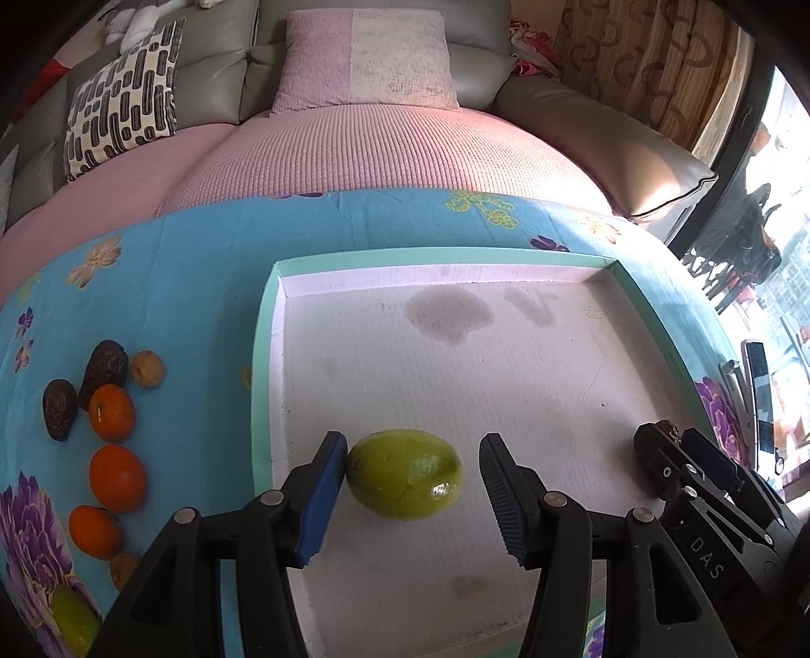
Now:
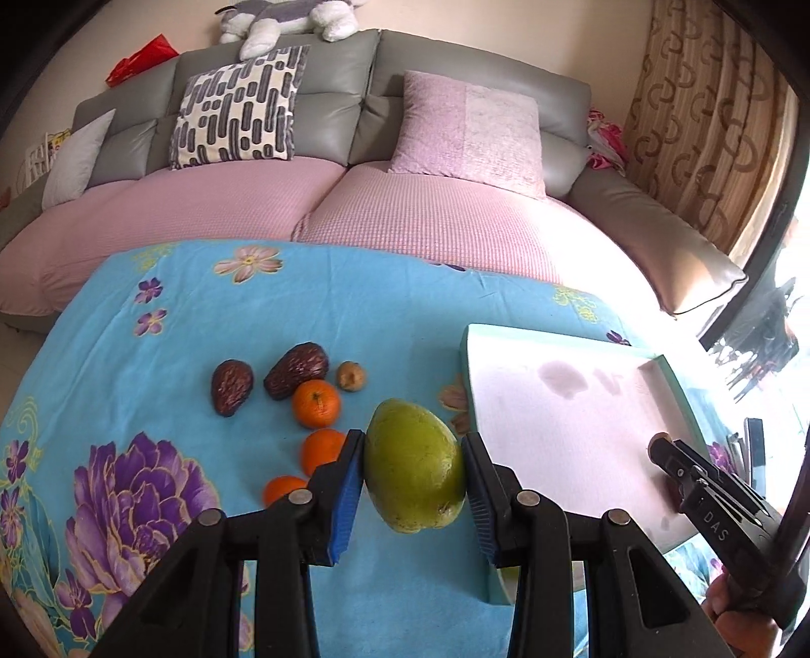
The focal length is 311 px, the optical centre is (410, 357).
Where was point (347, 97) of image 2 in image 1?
[230, 56]
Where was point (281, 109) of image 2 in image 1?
[159, 88]
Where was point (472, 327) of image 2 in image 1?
[283, 264]
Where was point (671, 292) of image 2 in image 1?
[625, 192]
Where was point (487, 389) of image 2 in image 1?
[306, 351]
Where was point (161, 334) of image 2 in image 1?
[28, 366]
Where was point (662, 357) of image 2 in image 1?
[617, 264]
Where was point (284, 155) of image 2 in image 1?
[166, 131]
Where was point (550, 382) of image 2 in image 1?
[424, 322]
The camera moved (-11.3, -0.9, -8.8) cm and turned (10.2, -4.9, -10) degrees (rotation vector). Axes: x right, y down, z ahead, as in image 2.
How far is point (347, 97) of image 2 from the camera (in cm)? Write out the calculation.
Match in image 1: (230, 56)
Lens distortion: too large to triangulate
Depth by eye ≈ 68.8 cm
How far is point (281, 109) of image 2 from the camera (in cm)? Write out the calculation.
Match in image 1: (159, 88)
Lens distortion: too large to triangulate
Depth by eye ≈ 57.3 cm
